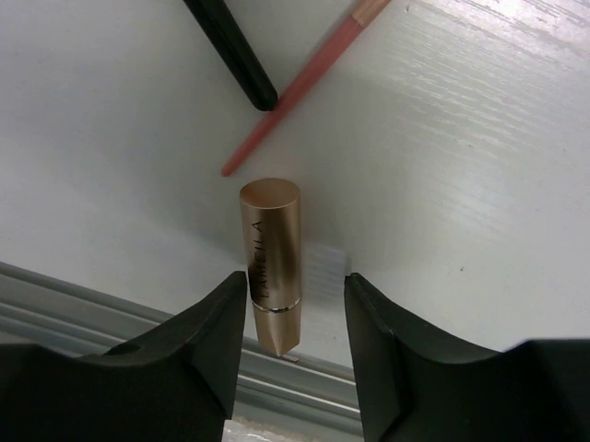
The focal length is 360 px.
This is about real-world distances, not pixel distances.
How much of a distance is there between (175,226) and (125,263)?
0.122 feet

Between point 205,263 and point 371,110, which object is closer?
point 371,110

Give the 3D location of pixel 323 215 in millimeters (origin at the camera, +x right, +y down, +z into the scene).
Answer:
(8, -4, 137)

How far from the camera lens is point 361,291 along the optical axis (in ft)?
0.385

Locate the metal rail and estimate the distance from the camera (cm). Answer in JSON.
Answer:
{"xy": [112, 303], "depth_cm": 18.4}

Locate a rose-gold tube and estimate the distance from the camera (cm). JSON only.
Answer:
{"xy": [270, 249], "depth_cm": 12.6}

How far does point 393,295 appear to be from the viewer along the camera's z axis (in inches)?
6.14

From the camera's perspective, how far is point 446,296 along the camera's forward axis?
15.3 centimetres

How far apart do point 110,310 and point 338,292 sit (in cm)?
12.1

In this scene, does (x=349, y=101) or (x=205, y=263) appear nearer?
(x=349, y=101)

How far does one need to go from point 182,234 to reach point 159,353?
0.088 m

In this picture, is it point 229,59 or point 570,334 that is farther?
point 570,334

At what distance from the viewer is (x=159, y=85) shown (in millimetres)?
115

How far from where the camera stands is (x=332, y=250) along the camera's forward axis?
0.146 m

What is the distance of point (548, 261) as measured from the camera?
0.136 m

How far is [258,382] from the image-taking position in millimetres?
209

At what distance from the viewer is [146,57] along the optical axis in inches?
4.36

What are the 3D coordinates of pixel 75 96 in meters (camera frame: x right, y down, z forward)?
(-0.076, -0.044, 0.121)

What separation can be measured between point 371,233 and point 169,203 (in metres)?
0.079
